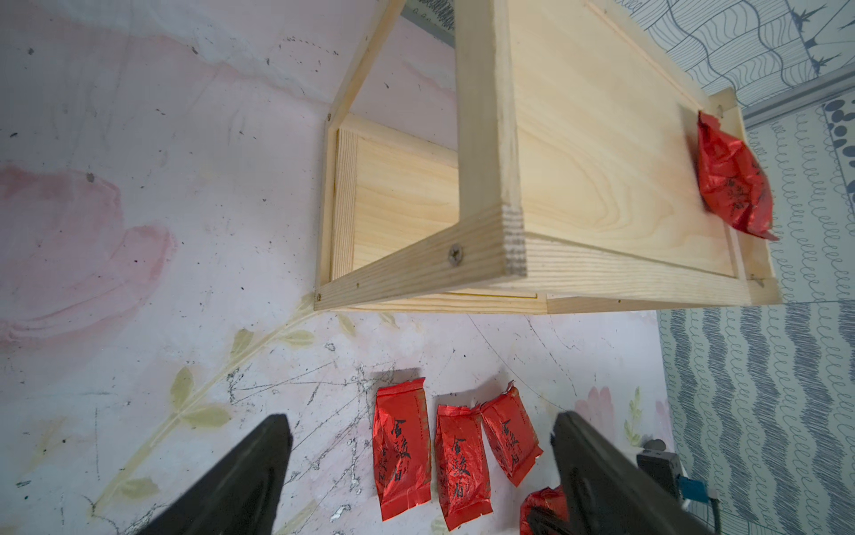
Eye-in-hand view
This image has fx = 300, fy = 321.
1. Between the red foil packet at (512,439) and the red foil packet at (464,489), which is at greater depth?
the red foil packet at (512,439)
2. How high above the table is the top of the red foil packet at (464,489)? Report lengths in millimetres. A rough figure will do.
32 mm
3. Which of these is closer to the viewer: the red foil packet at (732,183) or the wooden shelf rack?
the wooden shelf rack
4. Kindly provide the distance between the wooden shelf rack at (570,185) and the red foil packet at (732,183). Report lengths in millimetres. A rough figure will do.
177 mm
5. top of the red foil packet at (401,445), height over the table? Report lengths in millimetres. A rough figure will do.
25 mm
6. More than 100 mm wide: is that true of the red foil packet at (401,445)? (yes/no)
no
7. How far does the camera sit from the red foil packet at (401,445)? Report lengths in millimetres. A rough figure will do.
269 mm
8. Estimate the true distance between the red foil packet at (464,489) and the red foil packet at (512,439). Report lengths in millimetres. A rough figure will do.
81 mm
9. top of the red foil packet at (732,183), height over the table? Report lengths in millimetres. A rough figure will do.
242 mm
